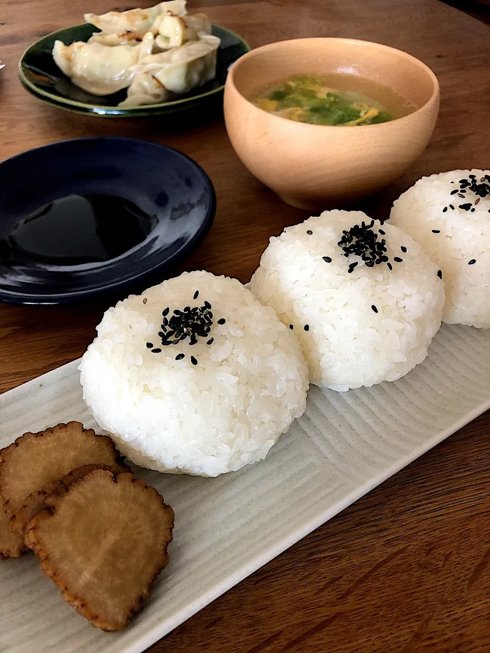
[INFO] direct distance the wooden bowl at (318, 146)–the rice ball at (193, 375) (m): 0.14
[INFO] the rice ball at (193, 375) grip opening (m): 0.08
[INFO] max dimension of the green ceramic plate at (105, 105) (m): 0.13
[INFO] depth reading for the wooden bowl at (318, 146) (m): 0.40
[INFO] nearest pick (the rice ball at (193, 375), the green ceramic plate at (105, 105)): rice ball
